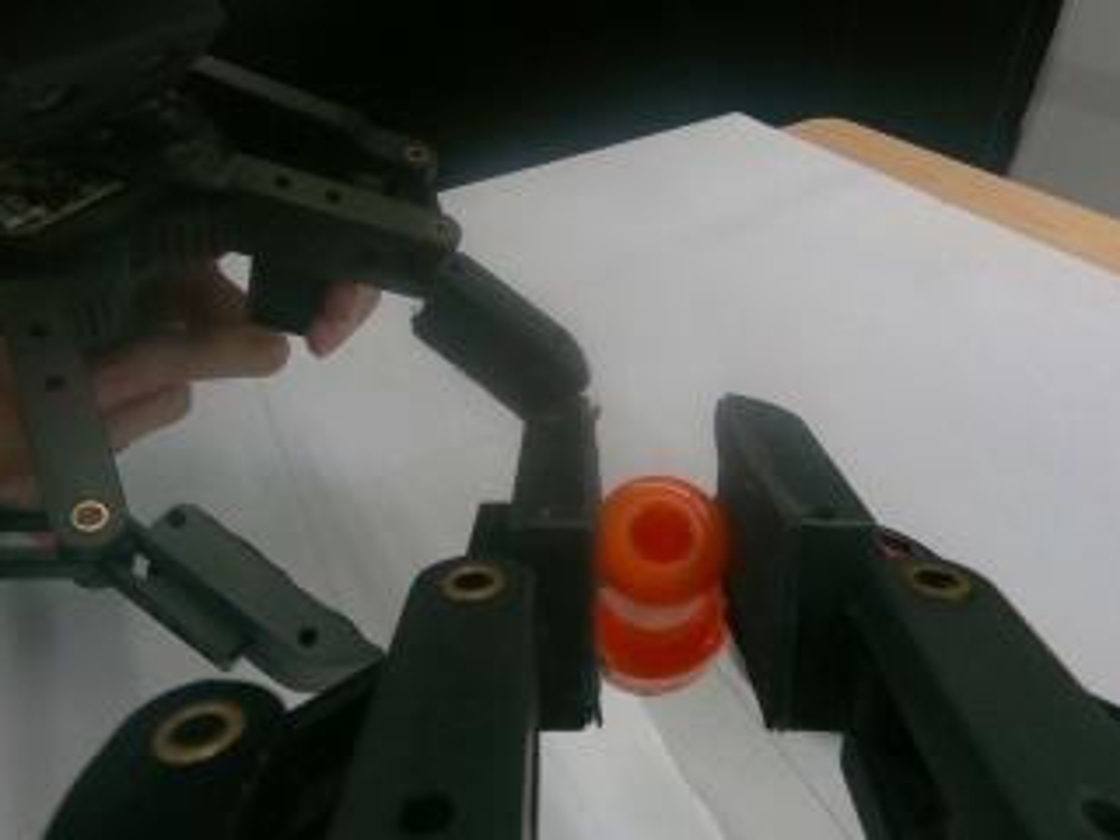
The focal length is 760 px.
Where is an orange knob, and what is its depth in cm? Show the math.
Pixel: (666, 533)
Edges: (663, 477), (663, 691)
Size in pixels = 691 − 477 = 214 px
Physical size ≈ 2.7 cm
Depth = focal length × physical size ÷ size in pixels = 760 × 2.7 ÷ 214 = 9.6 cm
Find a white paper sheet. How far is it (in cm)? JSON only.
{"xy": [1062, 425], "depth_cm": 29.5}
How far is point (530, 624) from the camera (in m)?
0.065
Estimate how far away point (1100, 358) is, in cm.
32.5
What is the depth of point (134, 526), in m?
0.116
